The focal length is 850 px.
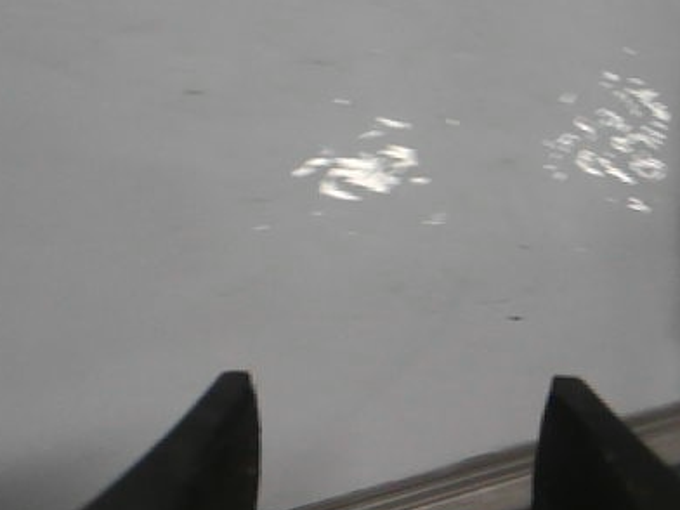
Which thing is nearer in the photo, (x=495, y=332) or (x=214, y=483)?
(x=214, y=483)

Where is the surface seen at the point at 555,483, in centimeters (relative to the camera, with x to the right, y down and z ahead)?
(2.6, 2.7, 10.3)

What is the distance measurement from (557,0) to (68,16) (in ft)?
0.379

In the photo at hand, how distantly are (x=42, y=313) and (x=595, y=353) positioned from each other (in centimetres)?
14.3

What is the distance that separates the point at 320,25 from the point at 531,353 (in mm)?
105

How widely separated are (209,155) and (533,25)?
0.284 ft

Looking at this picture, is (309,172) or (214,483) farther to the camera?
(309,172)

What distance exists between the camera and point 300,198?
0.204 metres

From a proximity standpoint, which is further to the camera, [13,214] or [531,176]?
[531,176]

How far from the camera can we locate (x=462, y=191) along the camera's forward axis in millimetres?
215

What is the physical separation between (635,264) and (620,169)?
0.028 meters

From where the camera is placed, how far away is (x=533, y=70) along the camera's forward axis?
0.696 ft

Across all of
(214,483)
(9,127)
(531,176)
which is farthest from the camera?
(531,176)

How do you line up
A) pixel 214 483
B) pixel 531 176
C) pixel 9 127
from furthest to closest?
pixel 531 176 → pixel 9 127 → pixel 214 483

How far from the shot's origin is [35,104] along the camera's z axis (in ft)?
0.597

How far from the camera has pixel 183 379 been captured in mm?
207

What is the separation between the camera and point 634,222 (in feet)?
0.759

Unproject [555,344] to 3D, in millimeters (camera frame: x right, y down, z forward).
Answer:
(59, 24, 233)

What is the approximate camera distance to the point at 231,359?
0.686ft

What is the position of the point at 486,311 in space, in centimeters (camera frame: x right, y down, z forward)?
(3.9, 1.5, 22.5)

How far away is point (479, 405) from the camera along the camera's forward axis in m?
0.231

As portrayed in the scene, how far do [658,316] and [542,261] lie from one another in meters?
0.042

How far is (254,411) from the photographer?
104 millimetres
